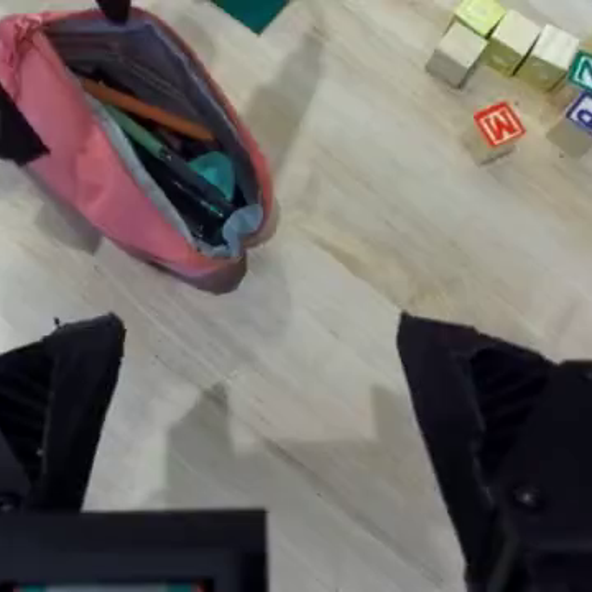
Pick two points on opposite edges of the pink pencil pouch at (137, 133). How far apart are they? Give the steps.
Physical size ≈ 12.6 cm
Edges: (67, 204), (203, 68)
Size in pixels = √((203 − 67)² + (204 − 68)²) = 192 px
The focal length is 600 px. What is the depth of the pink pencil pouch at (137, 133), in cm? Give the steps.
Depth = focal length × physical size ÷ size in pixels = 600 × 12.6 ÷ 192 = 39.4 cm
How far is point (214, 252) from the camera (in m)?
0.382
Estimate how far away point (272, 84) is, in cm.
47.3
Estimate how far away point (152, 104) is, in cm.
41.9
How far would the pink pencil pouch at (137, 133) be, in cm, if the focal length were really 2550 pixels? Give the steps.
Depth = focal length × physical size ÷ size in pixels = 2550 × 12.6 ÷ 192 = 167.3 cm
